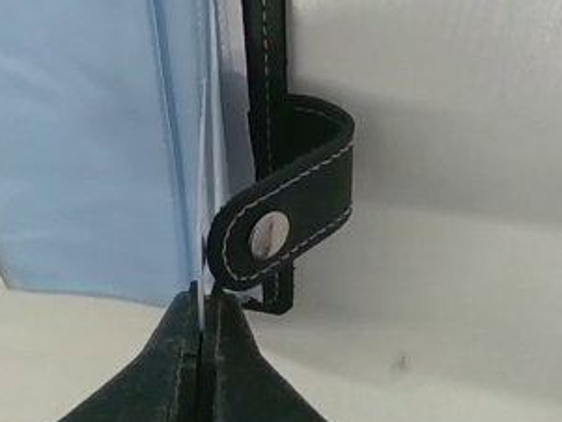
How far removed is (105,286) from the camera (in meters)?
0.190

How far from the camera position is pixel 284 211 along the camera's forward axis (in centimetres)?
13.4

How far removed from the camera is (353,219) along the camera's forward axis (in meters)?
0.173

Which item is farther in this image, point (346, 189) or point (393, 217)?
point (393, 217)

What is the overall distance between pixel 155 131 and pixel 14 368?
12.8cm

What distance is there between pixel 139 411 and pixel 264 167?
8.7cm

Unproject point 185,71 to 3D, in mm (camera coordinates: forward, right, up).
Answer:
(152, -20, 29)

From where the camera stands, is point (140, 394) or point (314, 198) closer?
point (140, 394)

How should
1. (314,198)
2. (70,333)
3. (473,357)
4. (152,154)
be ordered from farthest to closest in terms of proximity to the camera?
(70,333) > (473,357) > (152,154) > (314,198)

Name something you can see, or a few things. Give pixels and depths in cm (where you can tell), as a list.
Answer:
- light stud (282, 226): 13.5 cm
- thin credit card (202, 219)

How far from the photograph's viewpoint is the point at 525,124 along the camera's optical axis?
0.148m

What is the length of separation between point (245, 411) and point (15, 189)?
0.114 metres

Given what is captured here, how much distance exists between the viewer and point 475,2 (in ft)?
0.449

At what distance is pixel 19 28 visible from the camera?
0.152 meters

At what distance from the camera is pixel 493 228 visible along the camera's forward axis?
16.5 centimetres

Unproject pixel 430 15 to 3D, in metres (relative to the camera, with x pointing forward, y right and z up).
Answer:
(0.141, 0.028, 0.037)

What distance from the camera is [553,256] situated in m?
0.165
